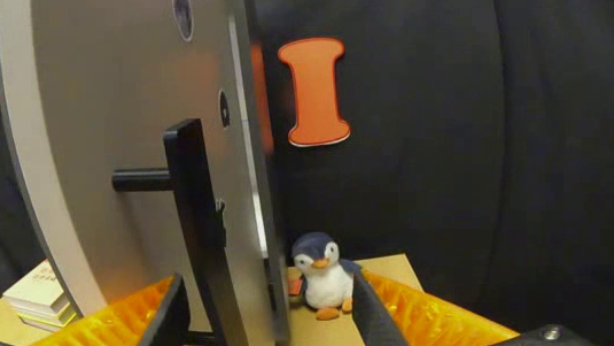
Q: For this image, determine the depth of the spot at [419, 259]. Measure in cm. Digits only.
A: 117.2
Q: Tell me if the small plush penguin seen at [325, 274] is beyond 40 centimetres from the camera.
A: yes
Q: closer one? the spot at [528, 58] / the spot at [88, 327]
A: spot at [88, 327]
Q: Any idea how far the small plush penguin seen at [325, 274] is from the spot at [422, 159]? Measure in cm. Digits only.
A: 49.1
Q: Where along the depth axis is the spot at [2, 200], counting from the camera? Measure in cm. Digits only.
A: 97.6
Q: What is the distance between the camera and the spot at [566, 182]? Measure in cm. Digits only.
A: 90.3
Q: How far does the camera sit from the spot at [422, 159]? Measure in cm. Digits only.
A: 106.3
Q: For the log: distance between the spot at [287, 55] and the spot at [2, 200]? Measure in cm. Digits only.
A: 110.0
